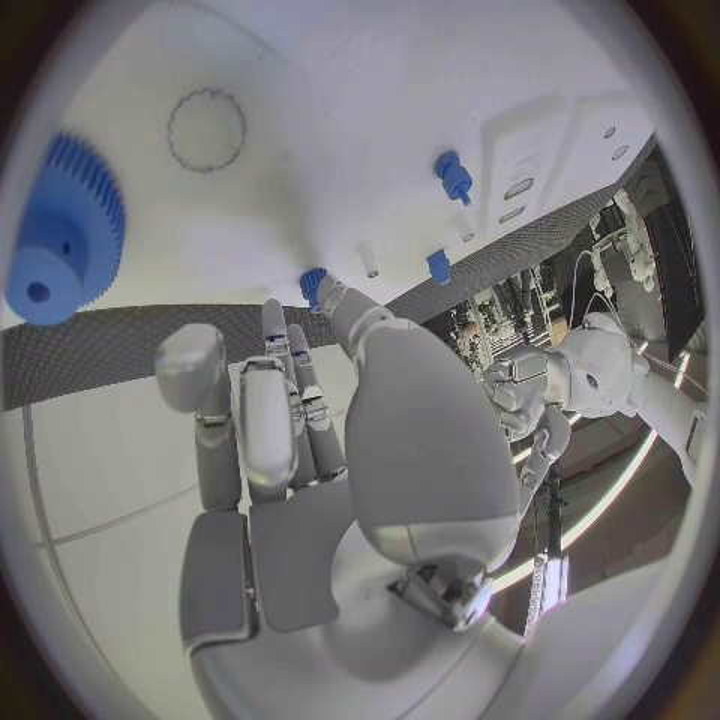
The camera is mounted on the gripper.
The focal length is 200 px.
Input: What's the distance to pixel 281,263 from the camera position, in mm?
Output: 112 millimetres
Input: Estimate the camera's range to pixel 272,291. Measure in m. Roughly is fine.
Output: 0.14 metres
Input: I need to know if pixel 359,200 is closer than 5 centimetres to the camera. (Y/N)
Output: N
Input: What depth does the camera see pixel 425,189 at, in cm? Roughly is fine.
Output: 9 centimetres
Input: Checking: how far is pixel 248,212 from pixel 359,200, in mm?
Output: 52 millimetres
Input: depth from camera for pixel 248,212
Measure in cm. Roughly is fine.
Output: 7 centimetres
